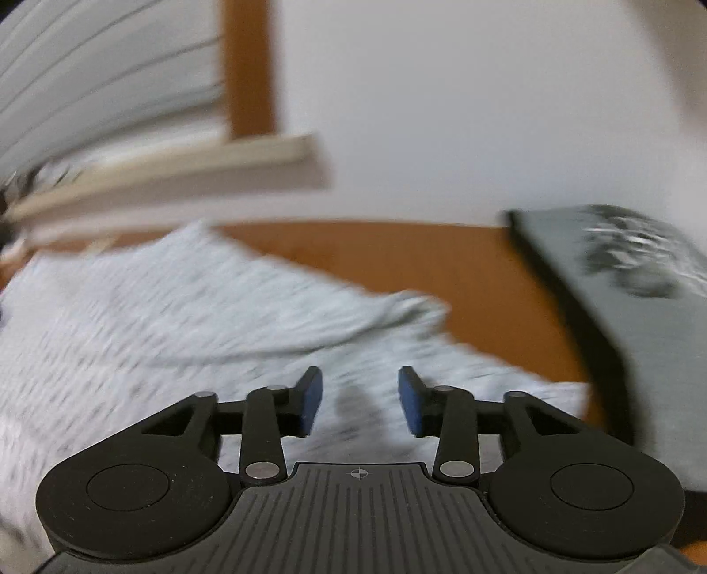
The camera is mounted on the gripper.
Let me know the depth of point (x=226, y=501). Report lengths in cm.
4.7
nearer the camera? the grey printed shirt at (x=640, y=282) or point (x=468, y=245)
grey printed shirt at (x=640, y=282)
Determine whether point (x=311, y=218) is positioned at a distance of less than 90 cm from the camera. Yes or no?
Yes.
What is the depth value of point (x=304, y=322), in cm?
21.9
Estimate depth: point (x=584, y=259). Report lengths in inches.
9.6
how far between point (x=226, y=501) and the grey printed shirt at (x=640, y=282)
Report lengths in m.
0.271
